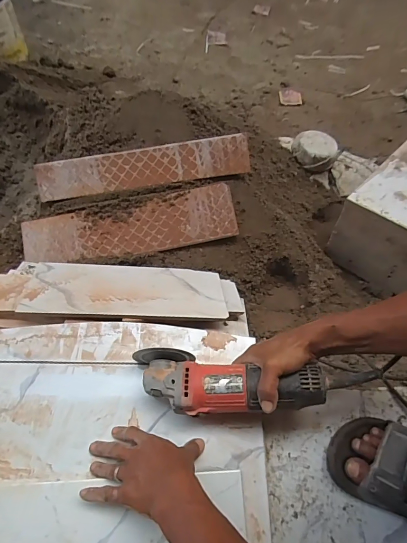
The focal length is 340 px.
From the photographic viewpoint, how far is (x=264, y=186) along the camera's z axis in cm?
86.9

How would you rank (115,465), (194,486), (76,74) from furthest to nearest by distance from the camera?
(76,74)
(115,465)
(194,486)

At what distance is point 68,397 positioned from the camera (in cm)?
50.4

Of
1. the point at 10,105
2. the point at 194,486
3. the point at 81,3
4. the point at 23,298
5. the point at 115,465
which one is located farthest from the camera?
the point at 81,3

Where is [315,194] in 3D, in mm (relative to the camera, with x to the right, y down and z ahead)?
(343, -235, 1032)

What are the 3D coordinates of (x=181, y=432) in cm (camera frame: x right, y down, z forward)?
(-3.1, 23.1, 48.4)

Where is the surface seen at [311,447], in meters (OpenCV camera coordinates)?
(0.163, 0.265, 0.506)

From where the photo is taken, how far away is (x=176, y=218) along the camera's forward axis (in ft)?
2.53

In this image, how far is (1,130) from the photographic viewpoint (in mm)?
1186

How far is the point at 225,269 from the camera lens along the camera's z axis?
770mm

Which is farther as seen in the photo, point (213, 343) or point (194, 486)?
point (213, 343)

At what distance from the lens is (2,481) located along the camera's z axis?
45.0cm

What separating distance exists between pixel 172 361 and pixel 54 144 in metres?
0.80

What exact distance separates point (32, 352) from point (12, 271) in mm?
268

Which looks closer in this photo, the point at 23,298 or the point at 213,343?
the point at 213,343

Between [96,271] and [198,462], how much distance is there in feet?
1.40

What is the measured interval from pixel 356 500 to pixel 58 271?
2.134ft

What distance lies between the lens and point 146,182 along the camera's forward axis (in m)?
0.78

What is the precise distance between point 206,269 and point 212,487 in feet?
1.43

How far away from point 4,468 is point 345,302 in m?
0.71

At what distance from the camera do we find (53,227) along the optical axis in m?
0.80

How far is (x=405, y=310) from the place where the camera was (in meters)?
0.40

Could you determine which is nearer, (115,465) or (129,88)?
(115,465)
